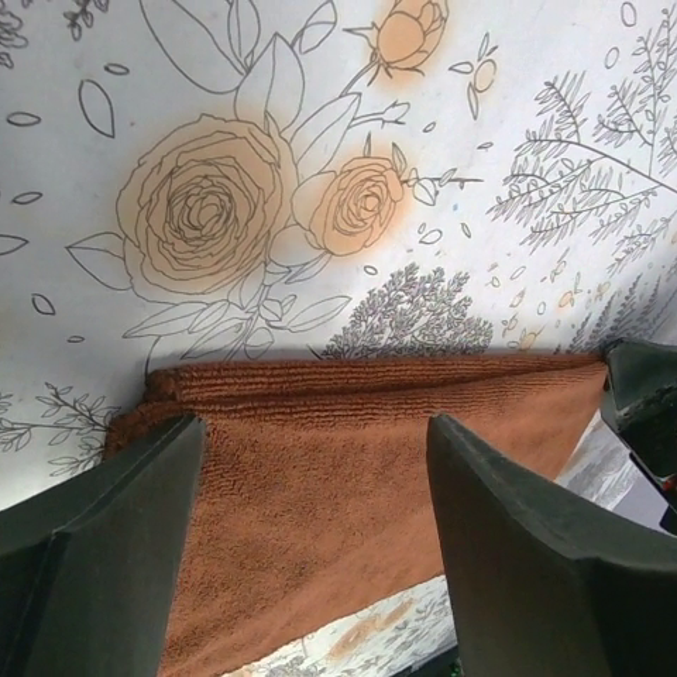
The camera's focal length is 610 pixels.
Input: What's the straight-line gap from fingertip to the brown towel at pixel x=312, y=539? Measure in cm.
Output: 8.1 centimetres.
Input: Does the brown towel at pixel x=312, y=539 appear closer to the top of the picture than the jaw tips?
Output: No.
